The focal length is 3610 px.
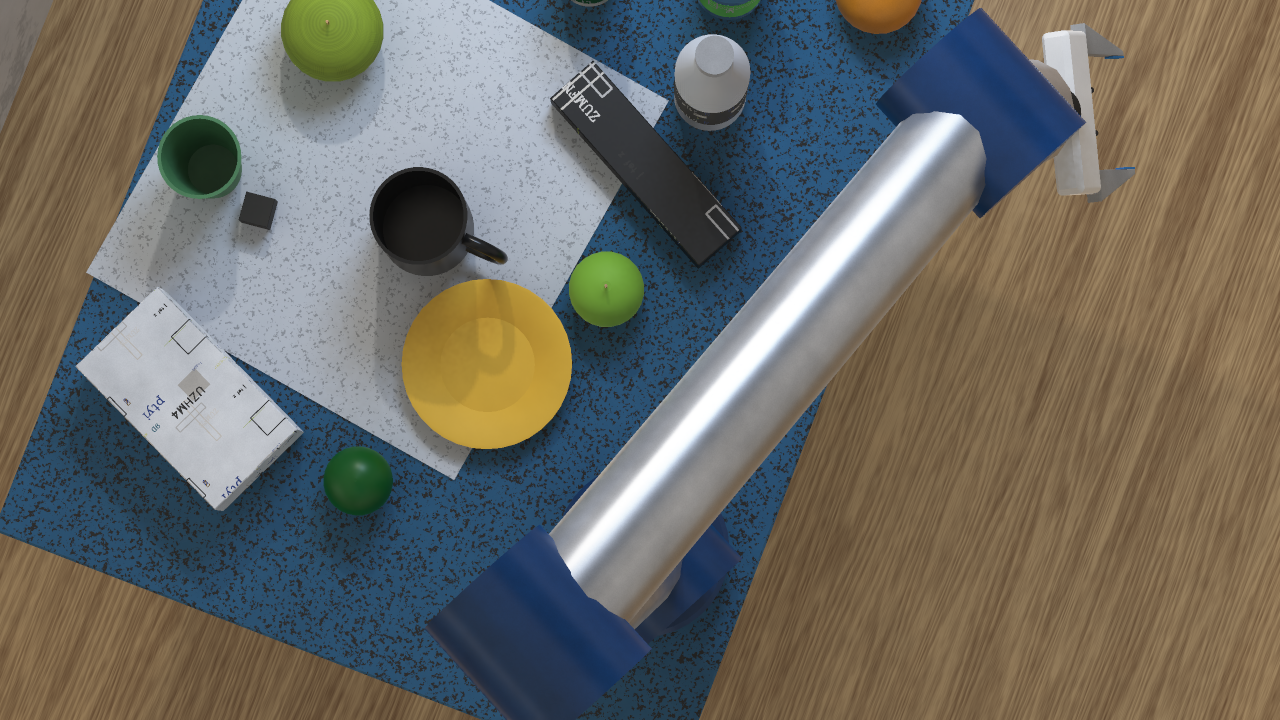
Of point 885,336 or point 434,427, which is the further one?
point 885,336

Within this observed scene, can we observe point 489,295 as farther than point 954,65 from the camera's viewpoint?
Yes

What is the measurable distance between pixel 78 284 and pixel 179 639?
0.384 metres

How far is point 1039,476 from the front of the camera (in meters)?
3.738

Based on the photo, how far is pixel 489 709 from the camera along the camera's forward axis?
9.752ft

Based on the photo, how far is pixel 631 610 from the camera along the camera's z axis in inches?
99.34

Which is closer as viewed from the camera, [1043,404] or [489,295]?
[489,295]

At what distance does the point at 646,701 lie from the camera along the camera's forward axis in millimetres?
2972

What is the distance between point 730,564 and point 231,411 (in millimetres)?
428

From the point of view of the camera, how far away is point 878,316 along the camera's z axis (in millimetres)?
2638

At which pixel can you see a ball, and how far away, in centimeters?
[358,480], 292.7 centimeters

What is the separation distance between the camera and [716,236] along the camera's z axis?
295.9 centimetres

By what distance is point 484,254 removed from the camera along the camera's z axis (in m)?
2.961

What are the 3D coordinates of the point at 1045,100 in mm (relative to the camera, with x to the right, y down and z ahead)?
(301, -193, 2683)

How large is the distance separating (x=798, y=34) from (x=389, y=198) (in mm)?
367

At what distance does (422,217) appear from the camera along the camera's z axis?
299.1cm

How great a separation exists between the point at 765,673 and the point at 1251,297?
2.093ft

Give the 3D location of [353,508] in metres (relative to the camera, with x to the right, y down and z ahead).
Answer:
(-0.233, 0.121, 2.938)

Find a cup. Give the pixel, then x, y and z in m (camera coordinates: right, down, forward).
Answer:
[200, 158], at (-0.365, -0.167, 2.995)
